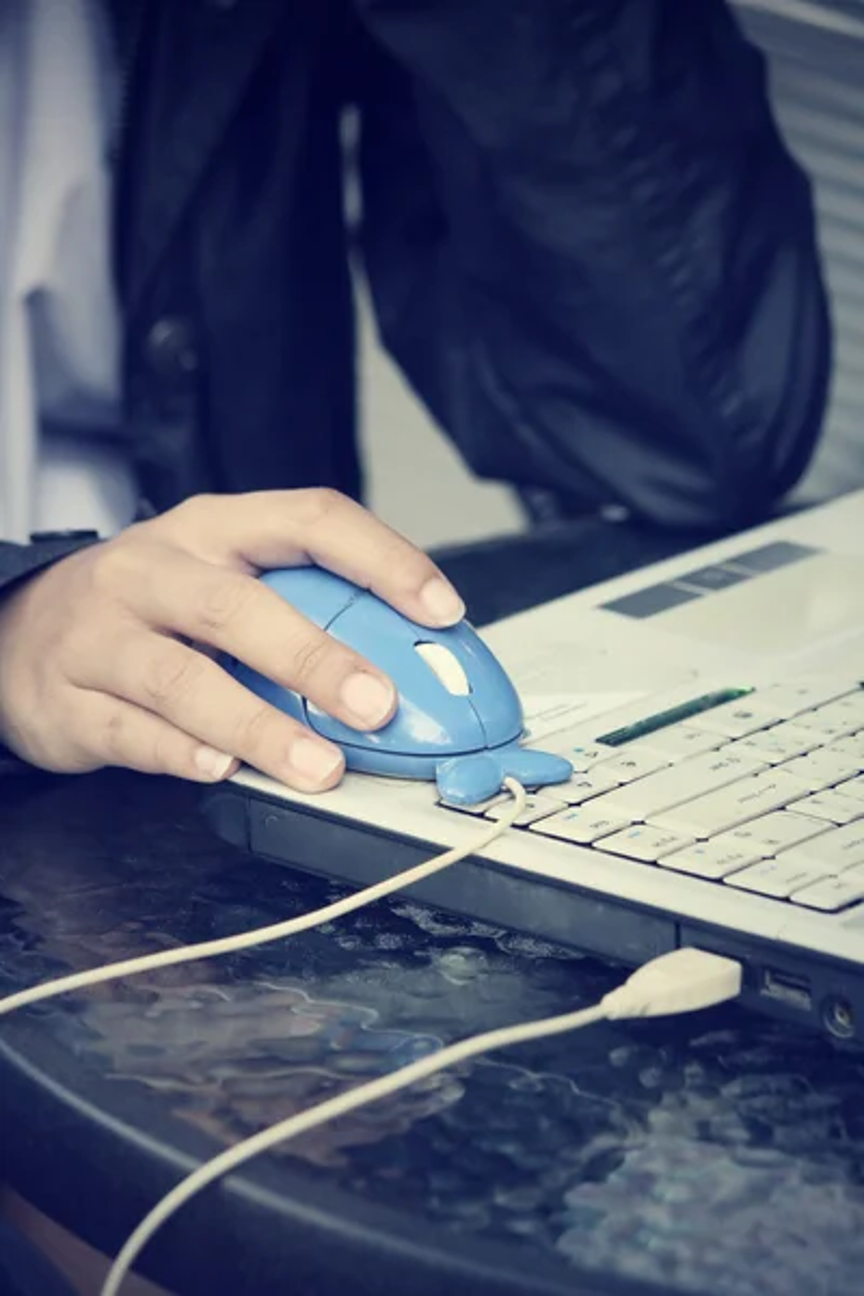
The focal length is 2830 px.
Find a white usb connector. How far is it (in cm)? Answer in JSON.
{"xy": [675, 986], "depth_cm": 65.3}
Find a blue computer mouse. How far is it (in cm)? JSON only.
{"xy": [428, 687], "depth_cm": 74.8}
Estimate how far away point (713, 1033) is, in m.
0.667
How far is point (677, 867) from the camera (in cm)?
68.1
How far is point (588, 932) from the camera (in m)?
0.685
